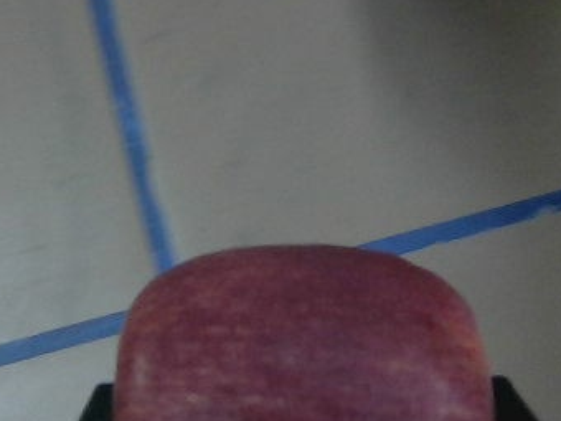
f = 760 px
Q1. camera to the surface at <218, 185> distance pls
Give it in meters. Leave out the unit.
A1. 0.341

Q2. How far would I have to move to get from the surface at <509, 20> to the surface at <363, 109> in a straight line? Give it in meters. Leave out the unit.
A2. 0.077

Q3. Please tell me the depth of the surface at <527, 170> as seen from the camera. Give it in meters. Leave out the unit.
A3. 0.358

